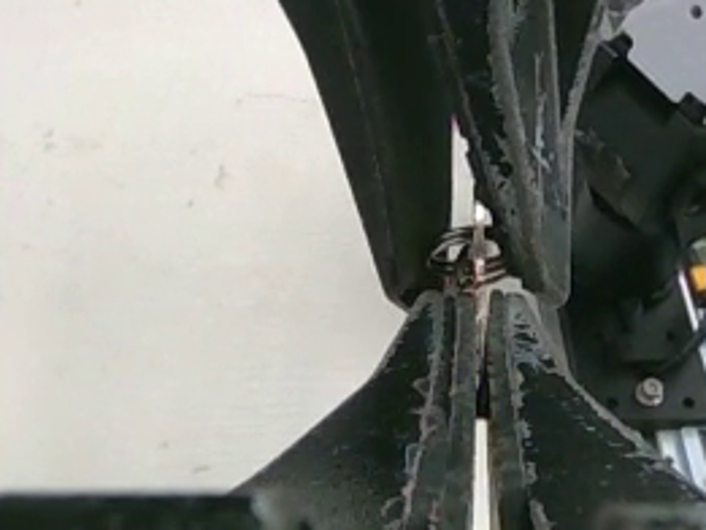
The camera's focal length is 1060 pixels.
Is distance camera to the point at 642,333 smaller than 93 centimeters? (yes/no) Yes.
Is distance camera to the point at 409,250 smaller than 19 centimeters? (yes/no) Yes.
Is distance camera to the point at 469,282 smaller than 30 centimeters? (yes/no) Yes.
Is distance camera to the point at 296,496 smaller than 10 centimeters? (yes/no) Yes.
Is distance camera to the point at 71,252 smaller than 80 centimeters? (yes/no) Yes.
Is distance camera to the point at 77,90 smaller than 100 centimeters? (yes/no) Yes.
